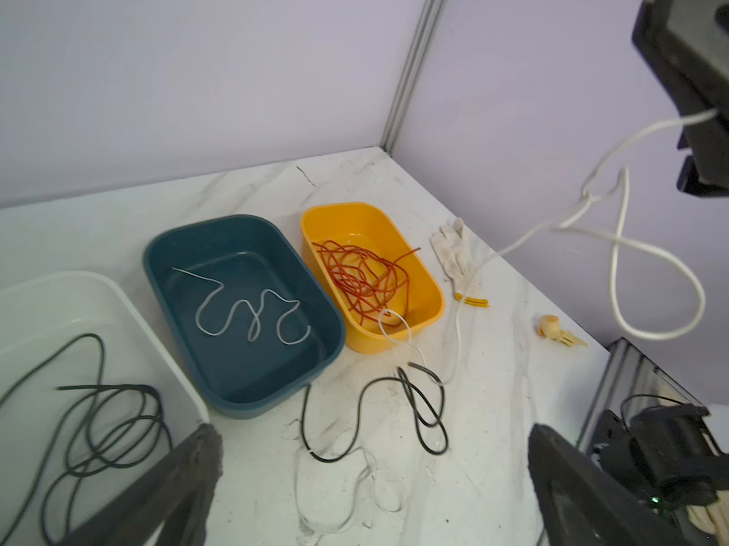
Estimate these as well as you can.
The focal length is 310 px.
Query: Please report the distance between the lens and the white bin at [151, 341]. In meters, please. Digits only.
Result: 0.306
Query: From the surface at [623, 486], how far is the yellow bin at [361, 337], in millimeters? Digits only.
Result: 363
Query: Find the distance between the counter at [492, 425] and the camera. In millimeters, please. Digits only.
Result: 422
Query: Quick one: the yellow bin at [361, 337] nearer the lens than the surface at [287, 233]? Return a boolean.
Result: True
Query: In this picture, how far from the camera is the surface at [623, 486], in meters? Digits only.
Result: 0.366
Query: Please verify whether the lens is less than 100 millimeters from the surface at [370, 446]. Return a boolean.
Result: False
